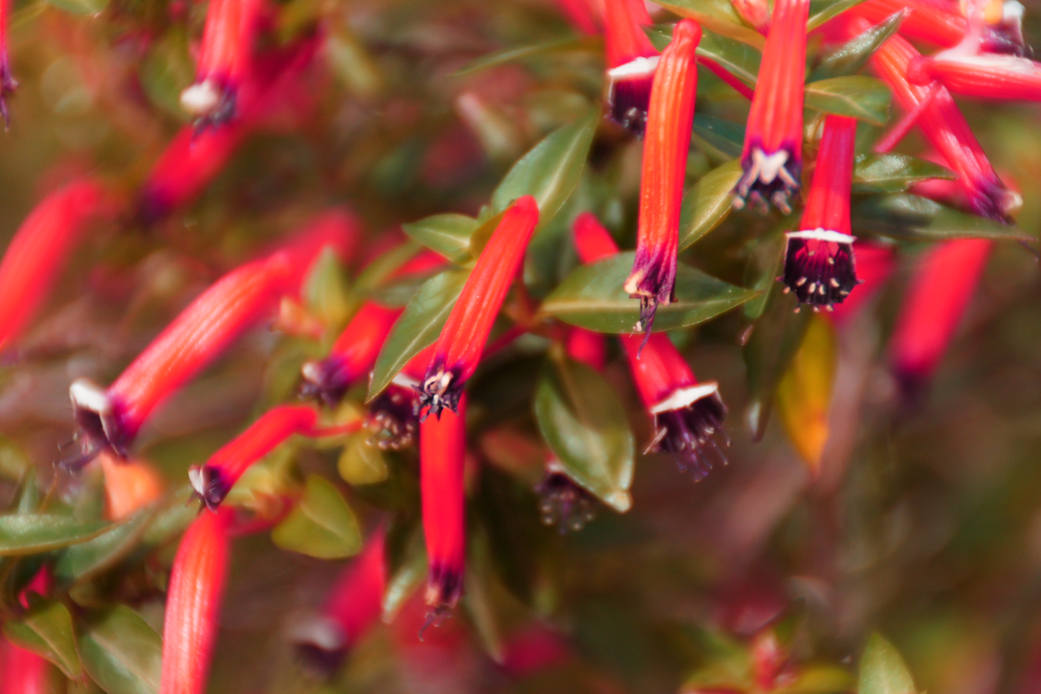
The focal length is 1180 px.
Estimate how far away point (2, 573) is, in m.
0.11
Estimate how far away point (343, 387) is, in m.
0.11
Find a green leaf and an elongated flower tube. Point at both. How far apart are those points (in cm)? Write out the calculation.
Green leaf: pixel (622, 312), depth ~ 10.1 cm
Elongated flower tube: pixel (666, 175), depth ~ 9.3 cm
Difference across the image ~ 1.1 cm
Depth difference = 10.1 - 9.3 = 0.8 cm
Distance = sqrt(difference across the image**2 + depth difference**2) = sqrt(1.1**2 + 0.8**2) = 1.4 cm
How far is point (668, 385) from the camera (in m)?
0.10
